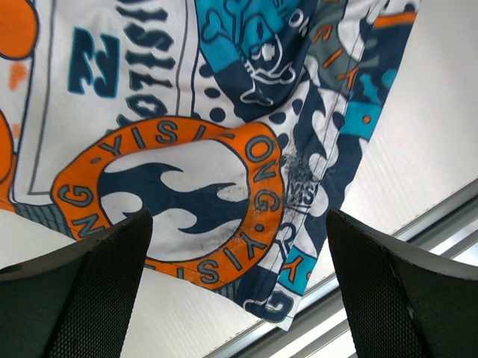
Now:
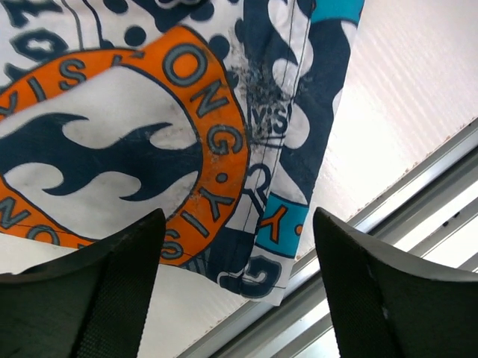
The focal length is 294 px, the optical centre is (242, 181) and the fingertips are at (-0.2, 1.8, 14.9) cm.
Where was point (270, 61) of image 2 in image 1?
[309, 153]
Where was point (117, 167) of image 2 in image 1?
[185, 206]
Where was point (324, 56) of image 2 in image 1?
[345, 157]
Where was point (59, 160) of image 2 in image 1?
[145, 194]
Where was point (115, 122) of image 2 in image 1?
[200, 177]
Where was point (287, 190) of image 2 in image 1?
[305, 245]
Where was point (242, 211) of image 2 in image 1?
[272, 255]
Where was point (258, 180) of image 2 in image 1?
[286, 234]
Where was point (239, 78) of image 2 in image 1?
[286, 161]
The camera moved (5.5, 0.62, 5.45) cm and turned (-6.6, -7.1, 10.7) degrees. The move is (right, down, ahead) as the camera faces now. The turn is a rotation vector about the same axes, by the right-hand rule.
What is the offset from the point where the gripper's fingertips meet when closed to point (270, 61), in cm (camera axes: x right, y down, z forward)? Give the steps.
Match in image 1: (309, 153)
Lens distortion: small
Corrected for the turn = (309, 153) rotated by (6.6, 7.1, -10.7) degrees = (340, 100)
Shift in x = 340 - 270 = 70 px
Pixels from centre = 340 - 242 = 98 px
Depth = (focal length * move right - pixels from centre * move ahead) / shift = (294 * 5.5 - 98 * 5.45) / 70 = (1617 - 534.1) / 70 = 1082.9 / 70 = 15.5 cm
Right of the camera = (x - centre x) * depth / focal length = (270 - 242) * 15.5 / 294 = 1.5 cm
Down from the camera = (y - centre y) * depth / focal length = (61 - 181) * 15.5 / 294 = -6.3 cm
Offset = (right, down, depth) - fingertips = (1.5, -6.3, 15.5) - (-0.2, 1.8, 14.9) = (1.7, -8.1, 0.6) cm
If I closed now, would that point be between the fingertips? no
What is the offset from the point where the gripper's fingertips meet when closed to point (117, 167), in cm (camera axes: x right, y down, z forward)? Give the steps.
Match in image 1: (185, 206)
Lens distortion: small
Corrected for the turn = (185, 206) rotated by (6.6, 7.1, -10.7) degrees = (224, 179)
Shift in x = 224 - 117 = 107 px
Pixels from centre = 224 - 242 = -18 px
Depth = (focal length * move right - pixels from centre * move ahead) / shift = (294 * 5.5 - (-18) * 5.45) / 107 = (1617 - (-98.1)) / 107 = 1715.1 / 107 = 16.0 cm
Right of the camera = (x - centre x) * depth / focal length = (117 - 242) * 16.0 / 294 = -6.8 cm
Down from the camera = (y - centre y) * depth / focal length = (167 - 181) * 16.0 / 294 = -0.8 cm
Offset = (right, down, depth) - fingertips = (-6.8, -0.8, 16.0) - (-0.2, 1.8, 14.9) = (-6.6, -2.6, 1.1) cm
If I closed now, would that point be between the fingertips? no
